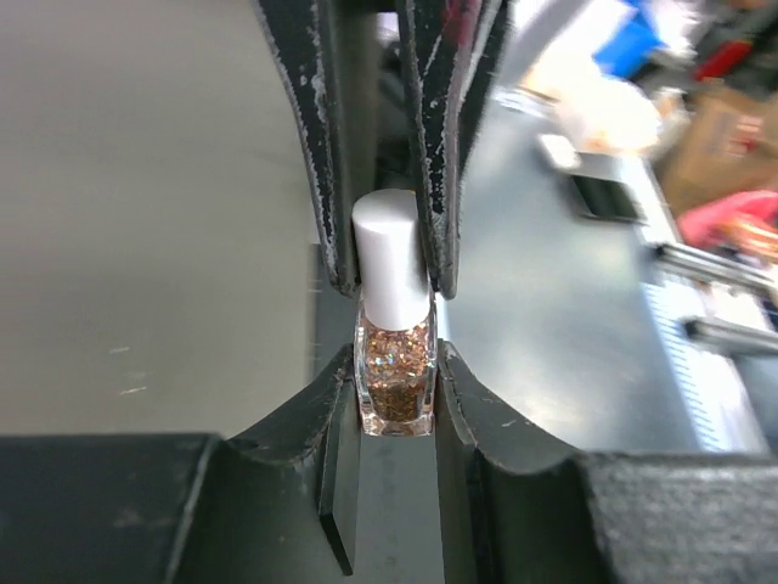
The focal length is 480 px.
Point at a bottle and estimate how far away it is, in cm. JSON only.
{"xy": [395, 335], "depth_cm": 11.6}
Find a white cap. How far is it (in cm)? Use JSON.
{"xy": [393, 270], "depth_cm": 10.7}
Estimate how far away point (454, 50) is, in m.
0.083
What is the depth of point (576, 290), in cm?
57.6
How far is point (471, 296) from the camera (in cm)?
49.0
